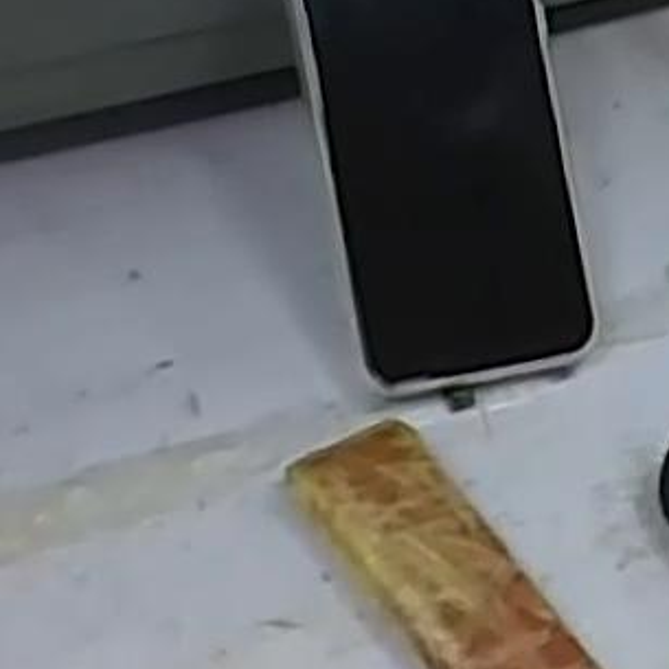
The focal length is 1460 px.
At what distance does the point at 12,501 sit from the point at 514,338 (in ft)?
0.507

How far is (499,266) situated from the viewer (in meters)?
0.441

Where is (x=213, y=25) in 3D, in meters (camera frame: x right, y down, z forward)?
(-0.036, -0.094, 0.453)

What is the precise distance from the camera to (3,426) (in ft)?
1.403

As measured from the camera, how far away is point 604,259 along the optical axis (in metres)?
0.477

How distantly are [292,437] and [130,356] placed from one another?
57 mm

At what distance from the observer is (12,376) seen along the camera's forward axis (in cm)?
43.8

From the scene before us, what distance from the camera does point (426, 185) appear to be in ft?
1.436

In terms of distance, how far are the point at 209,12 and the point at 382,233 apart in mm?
86

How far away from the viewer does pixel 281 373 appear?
44.0 centimetres

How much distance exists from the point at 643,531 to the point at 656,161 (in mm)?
153

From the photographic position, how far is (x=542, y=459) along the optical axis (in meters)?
0.428

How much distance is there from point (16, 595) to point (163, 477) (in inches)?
2.10

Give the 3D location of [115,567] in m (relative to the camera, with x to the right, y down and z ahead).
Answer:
(-0.060, 0.063, 0.397)

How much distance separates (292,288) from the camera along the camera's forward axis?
1.500 ft

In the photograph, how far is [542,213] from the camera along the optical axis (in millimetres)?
444

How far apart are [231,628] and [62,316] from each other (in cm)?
11.9

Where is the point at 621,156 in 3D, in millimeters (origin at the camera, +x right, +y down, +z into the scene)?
(100, -61, 506)
